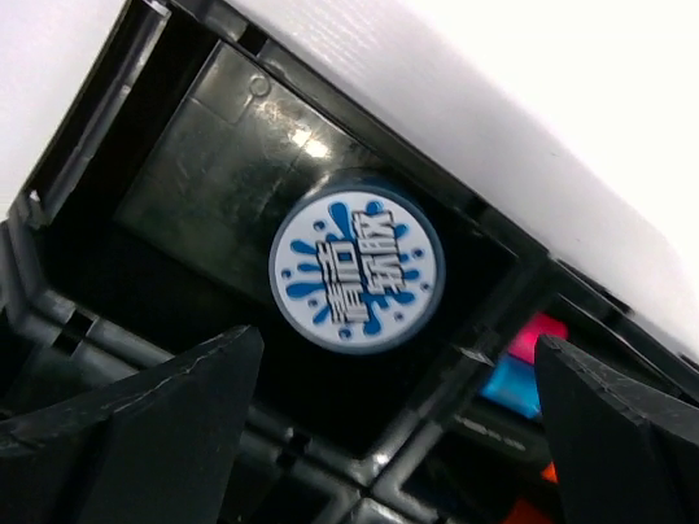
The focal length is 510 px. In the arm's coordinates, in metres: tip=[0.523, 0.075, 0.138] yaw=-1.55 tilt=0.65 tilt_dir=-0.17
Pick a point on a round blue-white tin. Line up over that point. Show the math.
Round blue-white tin: at (355, 266)
Spot straight below the gripper: (383, 302)
Gap right in the picture ≈ -0.010 m
Gap up in the picture ≈ 0.014 m
Picture right, in the arm's axes = (cos(yaw), sin(yaw)) = (cos(-1.55), sin(-1.55)) = (0.021, -1.000)
Picture up, in the arm's axes = (-sin(yaw), cos(yaw)) = (1.000, 0.021)
Move = gap right × picture right + gap up × picture up = -0.010 × (0.021, -1.000) + 0.014 × (1.000, 0.021) = (0.014, 0.010) m
Goal = tip + move = (0.523, 0.075) + (0.014, 0.010) = (0.537, 0.085) m
Distance to move = √(0.014² + 0.010²) = 0.017 m
Already lined up (within 0.02 m)? 0.017 < 0.02, so yes
